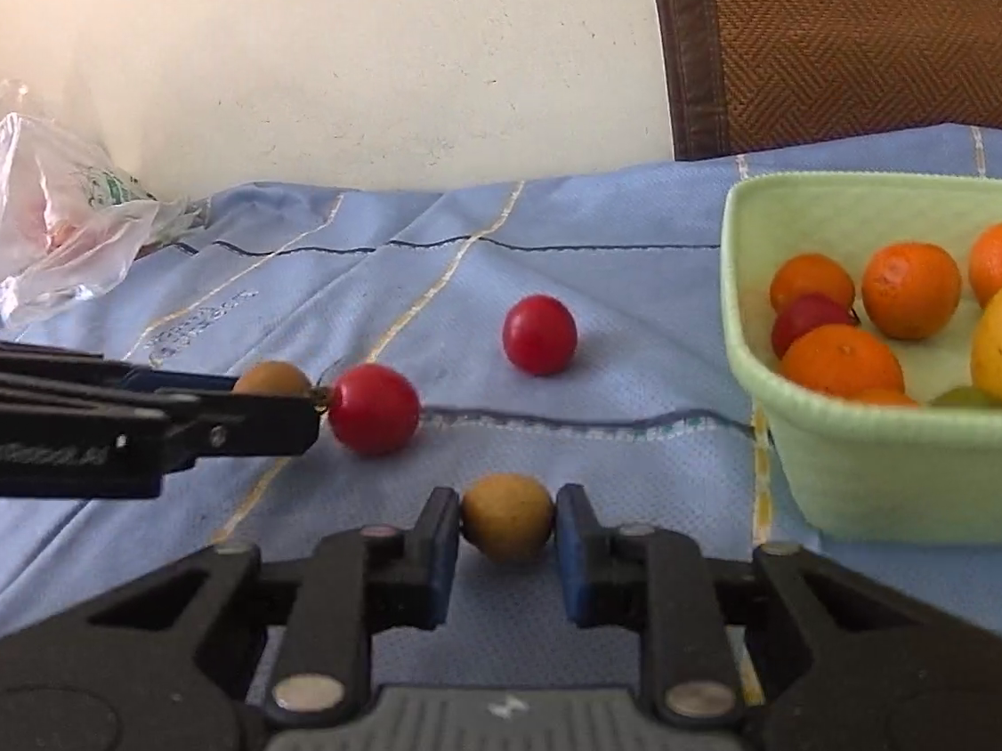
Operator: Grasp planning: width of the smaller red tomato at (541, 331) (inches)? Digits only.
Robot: 1.1
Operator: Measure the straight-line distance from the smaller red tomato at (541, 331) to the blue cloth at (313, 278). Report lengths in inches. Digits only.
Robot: 7.4
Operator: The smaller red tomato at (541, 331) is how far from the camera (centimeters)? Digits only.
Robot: 23.8
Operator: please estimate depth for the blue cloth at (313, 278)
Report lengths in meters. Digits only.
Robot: 0.374
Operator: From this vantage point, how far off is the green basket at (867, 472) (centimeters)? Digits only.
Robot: 12.4
